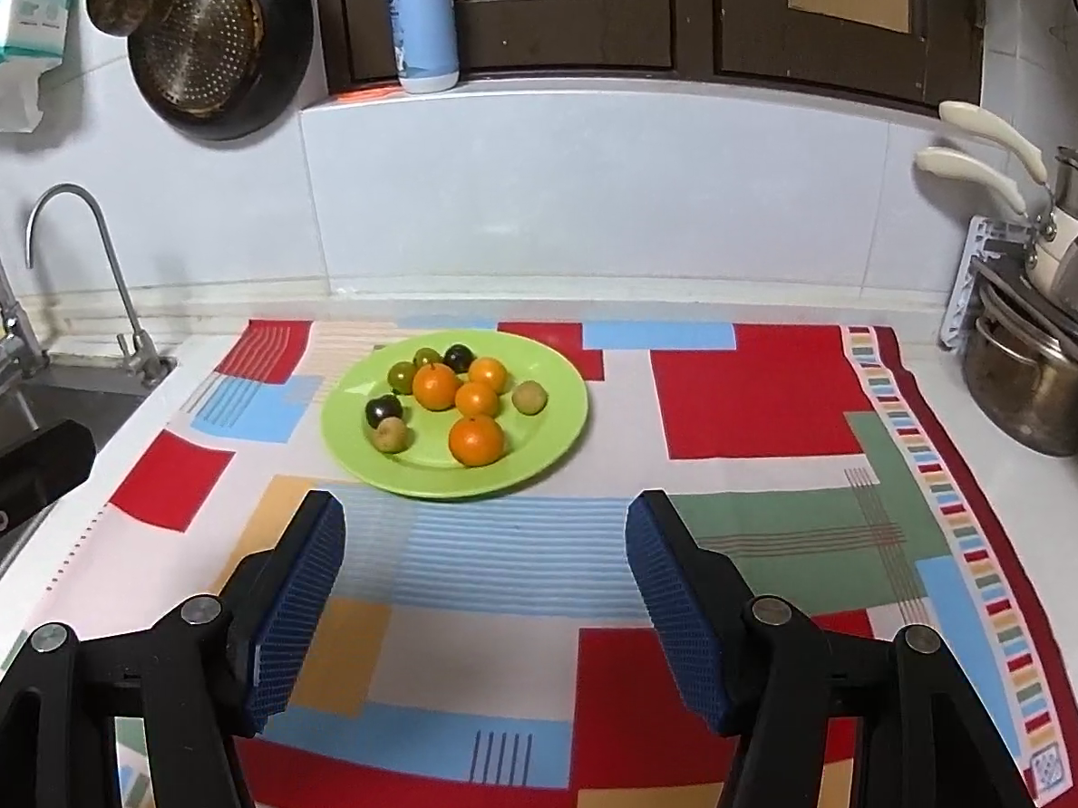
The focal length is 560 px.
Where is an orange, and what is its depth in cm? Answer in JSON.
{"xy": [474, 439], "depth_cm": 39.2}
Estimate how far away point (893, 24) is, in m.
0.41
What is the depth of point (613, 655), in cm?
27.2
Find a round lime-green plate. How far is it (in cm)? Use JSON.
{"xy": [423, 472], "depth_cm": 39.8}
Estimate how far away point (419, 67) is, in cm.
46.6
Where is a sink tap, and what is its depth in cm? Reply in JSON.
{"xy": [21, 350], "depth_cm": 59.4}
